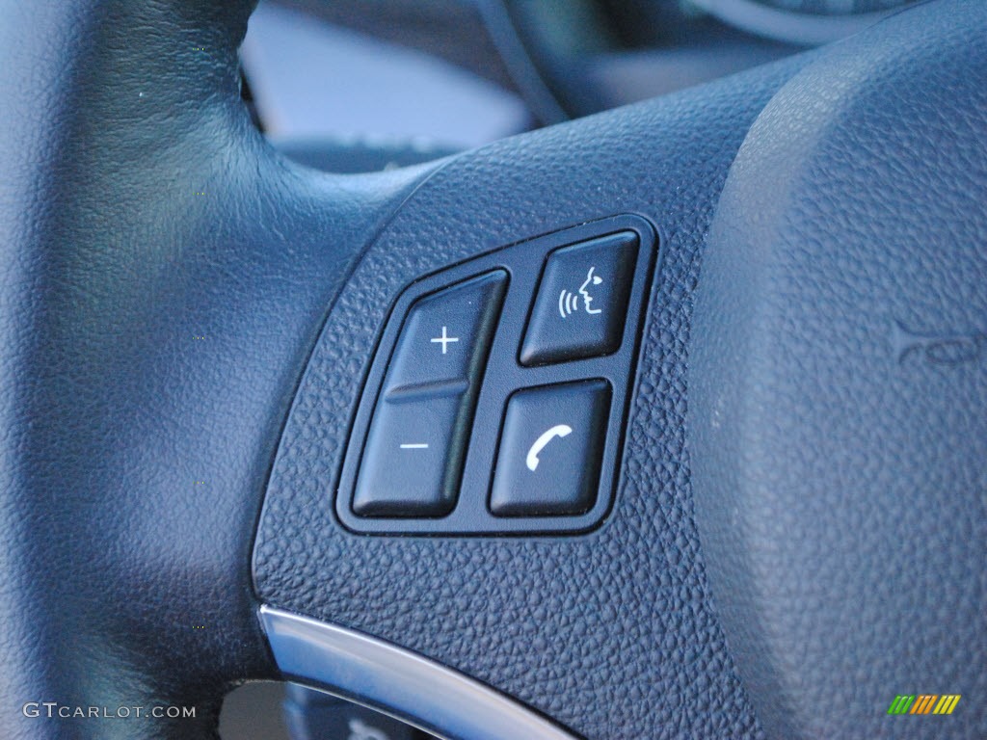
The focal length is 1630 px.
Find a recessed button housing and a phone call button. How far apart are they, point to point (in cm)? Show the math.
Recessed button housing: pixel (503, 388), depth: about 20.8 cm
Phone call button: pixel (550, 450), depth: about 20.1 cm
Offset in the image plane: about 0.9 cm
Depth offset = 20.8 - 20.1 = 0.7 cm
Straight-line distance = sqrt(offset in the image plane^2 + depth offset^2) = sqrt(0.9^2 + 0.7^2) = 1.1 cm
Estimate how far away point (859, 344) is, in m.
0.173
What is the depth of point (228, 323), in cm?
23.0
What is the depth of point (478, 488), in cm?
20.7
